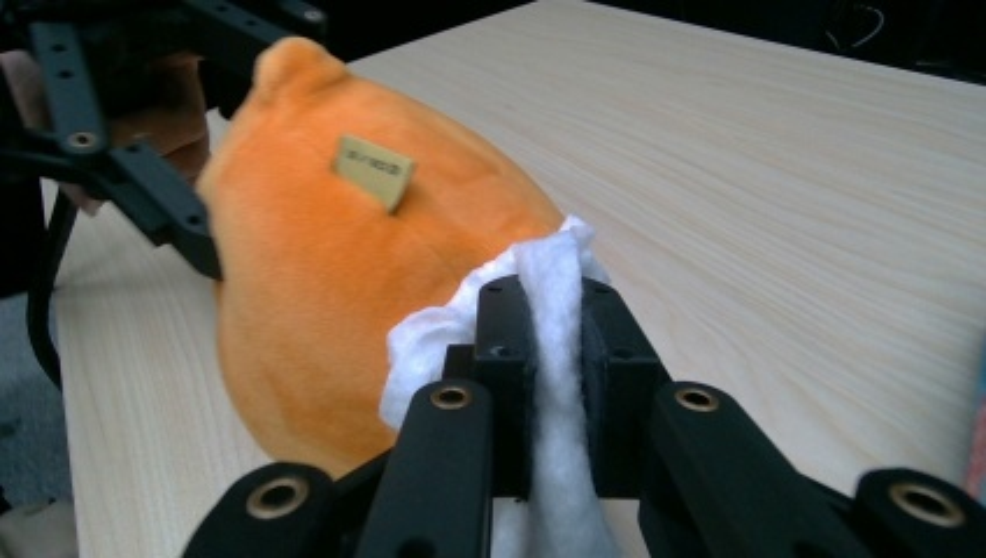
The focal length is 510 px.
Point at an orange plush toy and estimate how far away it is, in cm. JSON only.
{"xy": [343, 256], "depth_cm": 13.1}
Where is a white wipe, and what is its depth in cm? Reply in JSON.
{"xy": [552, 526], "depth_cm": 7.4}
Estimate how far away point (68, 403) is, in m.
0.240
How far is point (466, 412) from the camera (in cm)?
6.4
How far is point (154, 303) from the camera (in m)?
0.288
